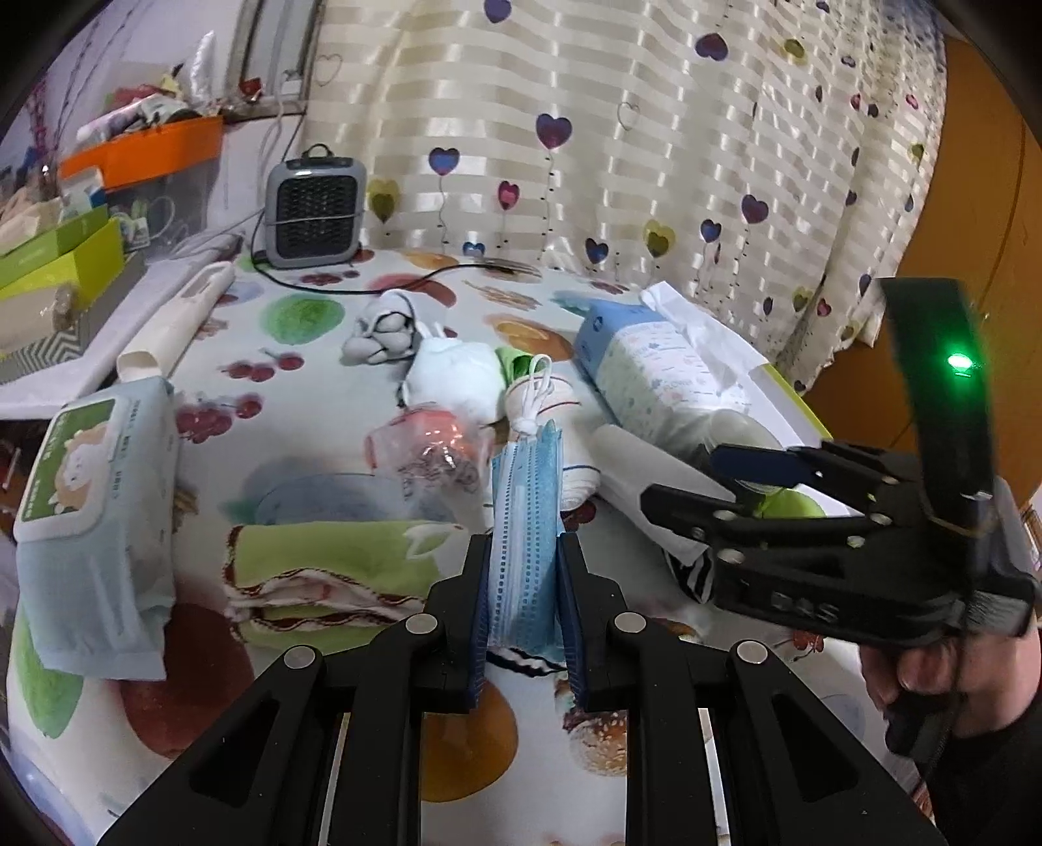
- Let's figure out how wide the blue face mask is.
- 1.8 cm
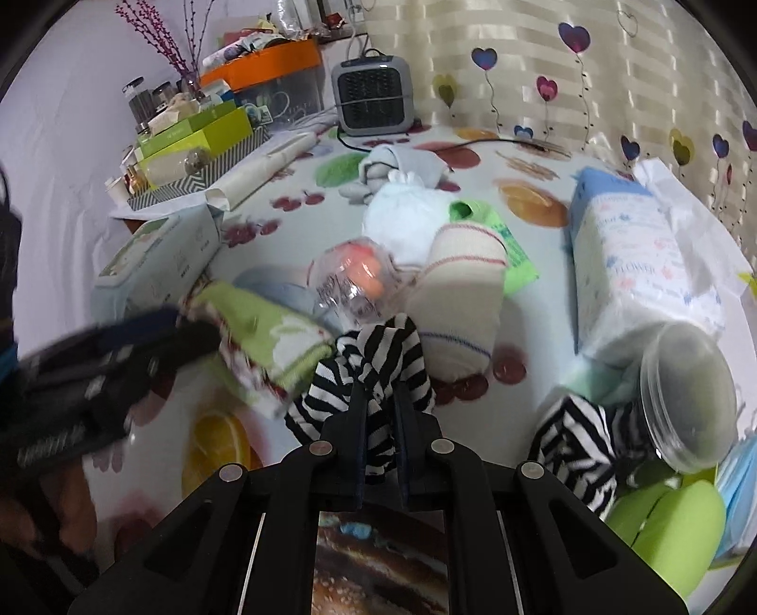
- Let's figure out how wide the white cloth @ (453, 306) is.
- 4.5 cm
